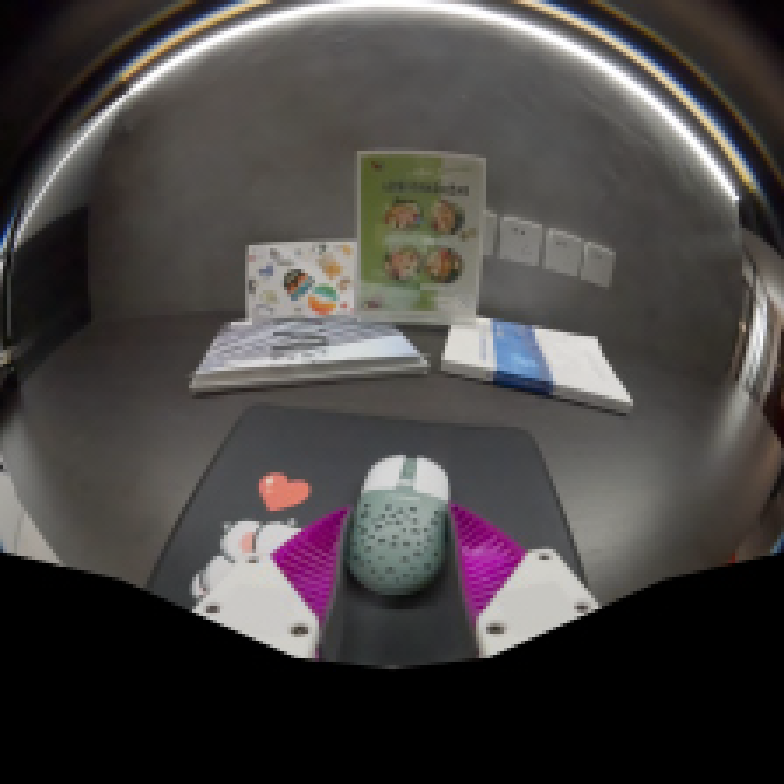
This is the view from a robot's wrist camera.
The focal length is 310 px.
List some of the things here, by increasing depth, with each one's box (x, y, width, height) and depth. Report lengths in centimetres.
- black mouse pad: [147, 406, 437, 259]; 24.3 cm
- striped book: [189, 318, 238, 78]; 37.4 cm
- white and blue book: [441, 318, 193, 95]; 40.7 cm
- green food menu: [357, 150, 129, 176]; 43.2 cm
- white wall socket: [500, 217, 42, 49]; 50.5 cm
- white wall socket: [546, 228, 38, 48]; 51.1 cm
- white wall socket: [581, 242, 35, 45]; 51.3 cm
- white patterned card: [245, 242, 112, 80]; 51.9 cm

